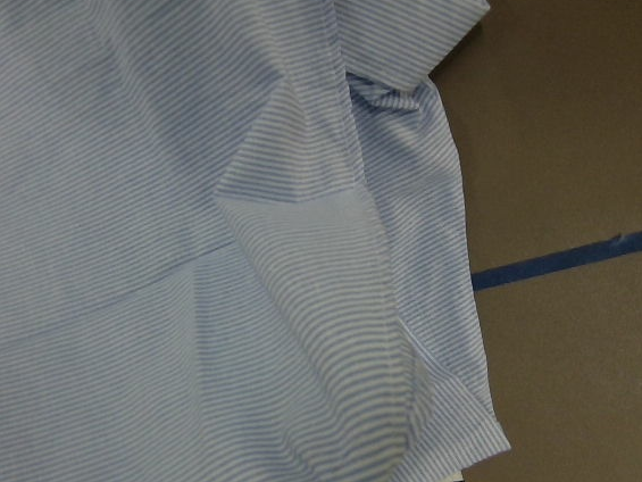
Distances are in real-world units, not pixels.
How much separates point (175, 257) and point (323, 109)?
9.7 centimetres

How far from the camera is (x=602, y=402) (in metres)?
0.285

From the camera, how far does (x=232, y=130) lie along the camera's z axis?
0.223 metres

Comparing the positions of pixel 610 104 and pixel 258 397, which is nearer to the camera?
pixel 258 397

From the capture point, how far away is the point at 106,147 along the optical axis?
25.5cm

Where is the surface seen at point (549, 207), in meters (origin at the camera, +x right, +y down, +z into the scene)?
(0.110, -0.016, 0.257)

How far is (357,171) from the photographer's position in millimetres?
218

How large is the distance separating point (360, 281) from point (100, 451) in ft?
0.503

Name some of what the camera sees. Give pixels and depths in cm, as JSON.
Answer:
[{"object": "cloth", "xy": [172, 201], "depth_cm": 24.9}]

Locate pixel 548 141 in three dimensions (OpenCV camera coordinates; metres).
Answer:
(0.106, -0.046, 0.248)

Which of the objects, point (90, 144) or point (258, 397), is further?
point (90, 144)

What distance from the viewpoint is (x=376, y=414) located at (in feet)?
0.452

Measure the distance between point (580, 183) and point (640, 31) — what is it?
0.069m

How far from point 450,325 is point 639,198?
106 mm

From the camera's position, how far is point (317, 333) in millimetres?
148

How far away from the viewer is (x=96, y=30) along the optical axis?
239 mm

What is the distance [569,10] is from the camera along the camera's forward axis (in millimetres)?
230

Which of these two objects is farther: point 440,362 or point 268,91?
point 440,362
